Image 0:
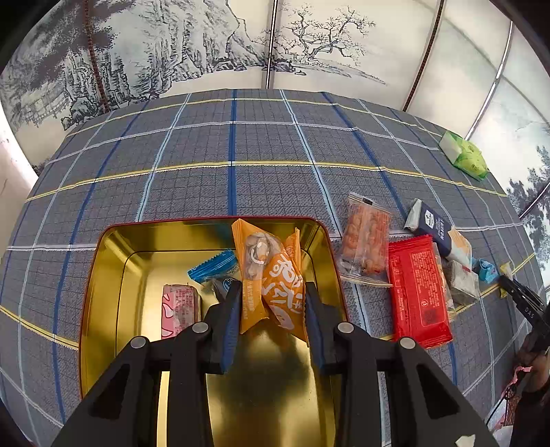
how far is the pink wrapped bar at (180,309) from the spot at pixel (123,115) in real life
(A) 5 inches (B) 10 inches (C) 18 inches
C

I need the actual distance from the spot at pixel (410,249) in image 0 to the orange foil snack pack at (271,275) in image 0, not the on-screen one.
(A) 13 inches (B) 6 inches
B

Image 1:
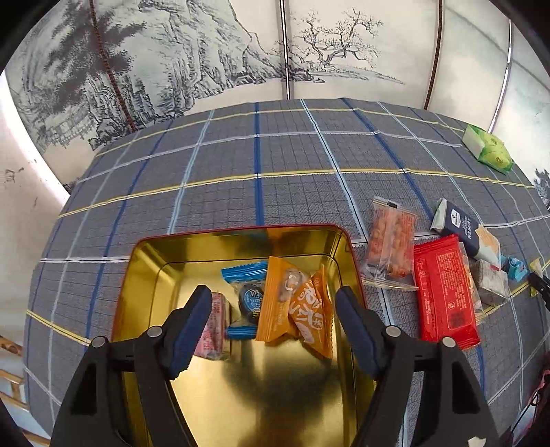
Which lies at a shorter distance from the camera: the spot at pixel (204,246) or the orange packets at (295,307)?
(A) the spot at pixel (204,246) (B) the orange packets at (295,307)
B

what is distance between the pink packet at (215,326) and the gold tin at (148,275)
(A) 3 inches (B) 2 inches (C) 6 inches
A

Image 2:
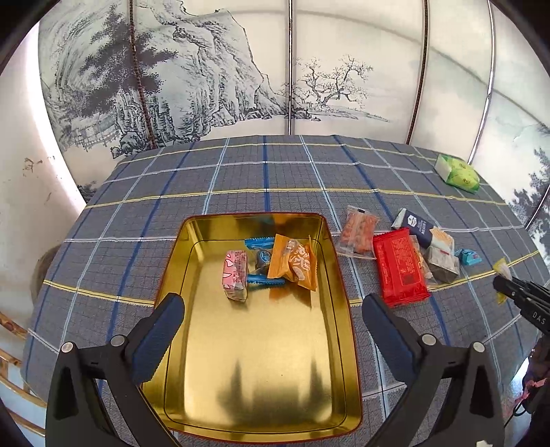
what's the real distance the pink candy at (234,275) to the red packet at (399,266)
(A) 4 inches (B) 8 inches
B

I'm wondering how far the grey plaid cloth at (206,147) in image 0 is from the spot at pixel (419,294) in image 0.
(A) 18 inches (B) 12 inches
B

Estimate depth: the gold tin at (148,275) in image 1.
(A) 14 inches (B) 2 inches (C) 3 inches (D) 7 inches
D

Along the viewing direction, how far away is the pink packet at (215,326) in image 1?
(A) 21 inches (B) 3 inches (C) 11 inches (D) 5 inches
D

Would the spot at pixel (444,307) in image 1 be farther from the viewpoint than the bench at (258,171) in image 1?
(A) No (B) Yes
A

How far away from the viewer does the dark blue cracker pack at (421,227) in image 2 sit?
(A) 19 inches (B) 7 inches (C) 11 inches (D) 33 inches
C

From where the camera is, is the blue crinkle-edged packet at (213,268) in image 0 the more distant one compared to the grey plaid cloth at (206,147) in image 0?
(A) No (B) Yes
A

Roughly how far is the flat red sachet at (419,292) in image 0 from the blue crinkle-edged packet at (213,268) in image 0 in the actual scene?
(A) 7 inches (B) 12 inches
A

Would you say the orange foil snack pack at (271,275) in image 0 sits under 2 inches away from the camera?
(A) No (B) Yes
A

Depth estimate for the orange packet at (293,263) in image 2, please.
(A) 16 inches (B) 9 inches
B

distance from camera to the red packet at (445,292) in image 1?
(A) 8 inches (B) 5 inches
B

